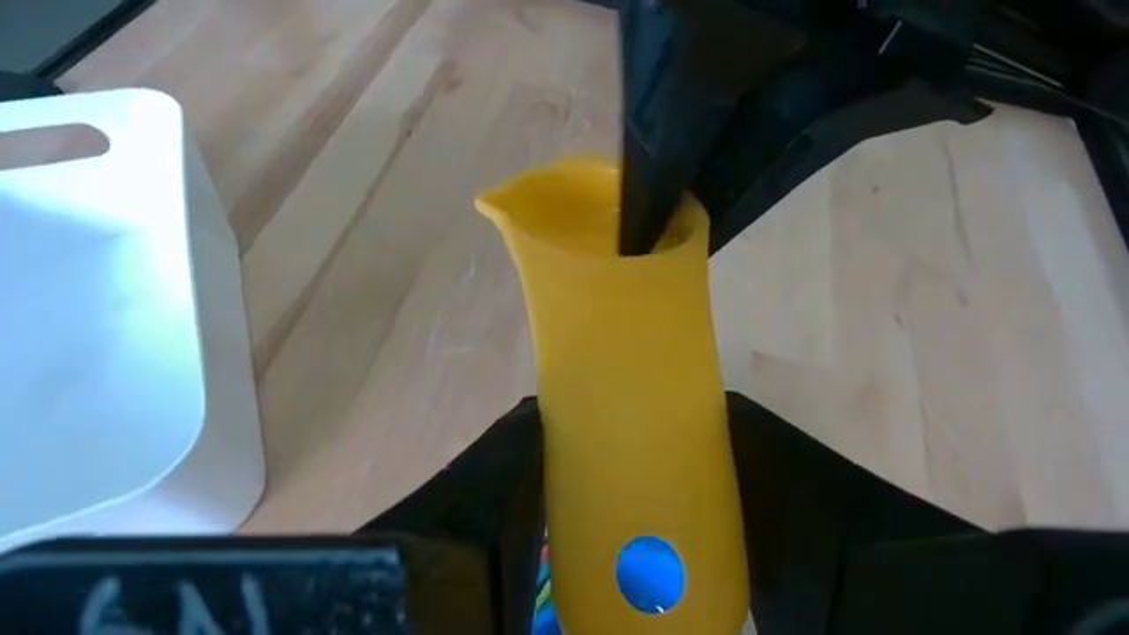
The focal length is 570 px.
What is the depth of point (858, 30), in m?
0.124
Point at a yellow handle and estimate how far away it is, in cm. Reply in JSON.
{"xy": [641, 478], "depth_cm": 8.7}
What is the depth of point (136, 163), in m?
0.276
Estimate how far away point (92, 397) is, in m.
0.255
